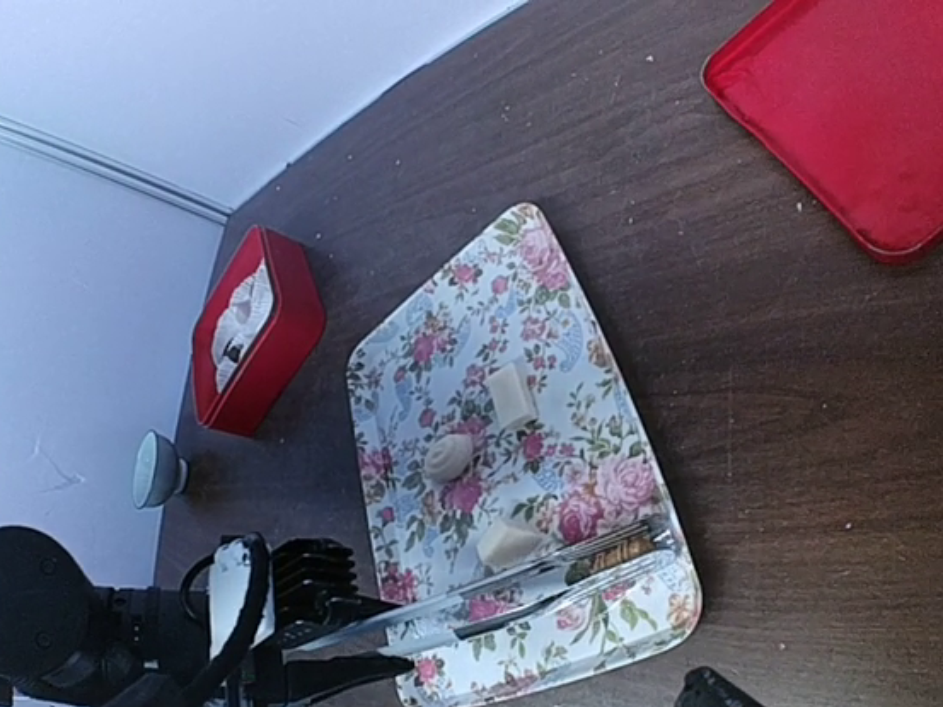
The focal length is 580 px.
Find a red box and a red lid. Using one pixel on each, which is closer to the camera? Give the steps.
Red box: pixel (234, 409), depth ~ 59.6 cm
Red lid: pixel (841, 84), depth ~ 22.6 cm
Compare the depths: 22.6 < 59.6
Closer: red lid
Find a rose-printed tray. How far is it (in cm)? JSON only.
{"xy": [575, 472], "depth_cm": 31.0}
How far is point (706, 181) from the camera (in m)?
0.29
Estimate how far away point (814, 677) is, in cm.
19.0
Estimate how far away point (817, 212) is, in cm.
23.4
